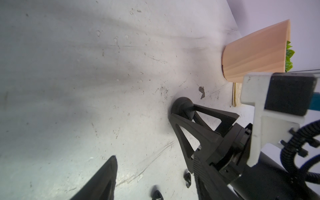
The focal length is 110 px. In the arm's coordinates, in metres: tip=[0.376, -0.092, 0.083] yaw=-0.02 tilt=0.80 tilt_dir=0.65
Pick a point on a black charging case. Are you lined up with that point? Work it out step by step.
Black charging case: pixel (181, 105)
Going straight down, the gripper lands at: (123, 140)
Gap right in the picture ≈ 0.093 m
Gap up in the picture ≈ 0.039 m
Picture right, in the arm's axes = (cos(yaw), sin(yaw)) = (cos(-0.02), sin(-0.02)) = (1.000, -0.020)
Picture up, in the arm's axes = (-sin(yaw), cos(yaw)) = (0.020, 1.000)
Move = gap right · picture right + gap up · picture up = 0.093 · (1.000, -0.020) + 0.039 · (0.020, 1.000) = (0.094, 0.037) m
Target = tip + move = (0.376, -0.092) + (0.094, 0.037) = (0.470, -0.055) m
Length of the move = √(0.094² + 0.037²) = 0.101 m
Lined up (within 0.02 m)? 0.101 ≥ 0.02, so no
